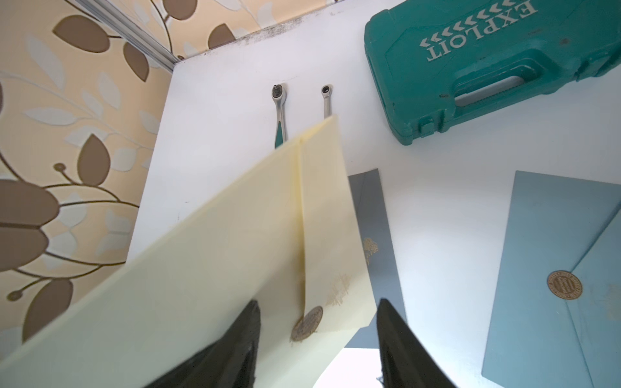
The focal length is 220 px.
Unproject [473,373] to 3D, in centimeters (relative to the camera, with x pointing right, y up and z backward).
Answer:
(17.1, -18.5, -23.5)

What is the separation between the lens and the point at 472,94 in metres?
0.288

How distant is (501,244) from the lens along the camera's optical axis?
9.91 inches

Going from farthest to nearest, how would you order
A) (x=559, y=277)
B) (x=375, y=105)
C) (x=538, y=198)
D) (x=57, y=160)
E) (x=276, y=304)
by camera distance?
(x=57, y=160) → (x=375, y=105) → (x=538, y=198) → (x=559, y=277) → (x=276, y=304)

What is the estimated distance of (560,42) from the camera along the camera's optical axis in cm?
23.2

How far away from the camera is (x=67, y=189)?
0.468 m

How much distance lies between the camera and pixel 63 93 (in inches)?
18.30

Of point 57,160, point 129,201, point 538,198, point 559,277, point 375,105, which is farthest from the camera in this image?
point 129,201

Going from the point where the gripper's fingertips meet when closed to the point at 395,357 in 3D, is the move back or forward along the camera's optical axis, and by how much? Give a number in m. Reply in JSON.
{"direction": "back", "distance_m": 0.018}

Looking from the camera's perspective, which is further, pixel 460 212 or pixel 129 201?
pixel 129 201

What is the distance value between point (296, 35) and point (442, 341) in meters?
0.562

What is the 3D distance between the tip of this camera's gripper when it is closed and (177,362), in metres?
0.056

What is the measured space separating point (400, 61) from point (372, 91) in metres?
0.068

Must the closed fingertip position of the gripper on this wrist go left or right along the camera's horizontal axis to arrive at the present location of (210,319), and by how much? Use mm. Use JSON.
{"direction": "left", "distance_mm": 42}

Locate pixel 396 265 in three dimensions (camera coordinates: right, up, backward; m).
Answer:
(0.108, -0.094, -0.288)

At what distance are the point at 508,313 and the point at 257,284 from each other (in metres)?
0.286

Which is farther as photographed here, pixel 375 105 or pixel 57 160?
pixel 57 160

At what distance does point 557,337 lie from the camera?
21.7cm

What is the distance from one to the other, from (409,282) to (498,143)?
7.87 inches

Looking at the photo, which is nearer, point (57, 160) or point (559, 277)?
point (559, 277)

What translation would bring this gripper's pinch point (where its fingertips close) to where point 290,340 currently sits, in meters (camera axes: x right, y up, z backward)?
(-0.016, -0.035, -0.037)

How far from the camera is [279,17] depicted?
0.494 metres

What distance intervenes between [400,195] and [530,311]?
0.175 metres

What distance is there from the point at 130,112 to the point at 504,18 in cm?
78.5

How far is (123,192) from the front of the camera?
0.559m

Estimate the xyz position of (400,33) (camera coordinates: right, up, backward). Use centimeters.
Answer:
(12.0, 20.7, -30.9)

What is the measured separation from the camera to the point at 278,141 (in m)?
0.409
